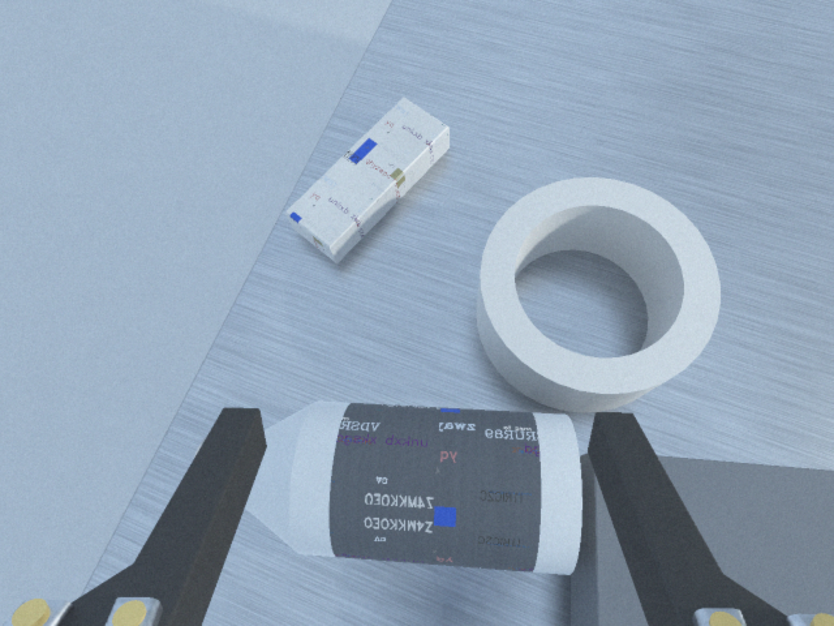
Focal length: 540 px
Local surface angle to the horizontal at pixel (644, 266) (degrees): 90
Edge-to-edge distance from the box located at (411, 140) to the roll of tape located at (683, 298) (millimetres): 68
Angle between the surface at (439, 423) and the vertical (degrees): 45
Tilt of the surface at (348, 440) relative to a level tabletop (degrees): 24
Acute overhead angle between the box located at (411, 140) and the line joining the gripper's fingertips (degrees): 50
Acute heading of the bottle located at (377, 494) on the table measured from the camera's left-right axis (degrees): 4
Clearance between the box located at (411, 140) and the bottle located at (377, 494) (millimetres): 86
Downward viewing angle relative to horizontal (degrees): 70
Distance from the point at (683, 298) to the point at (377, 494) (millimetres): 159
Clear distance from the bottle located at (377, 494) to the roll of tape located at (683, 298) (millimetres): 9
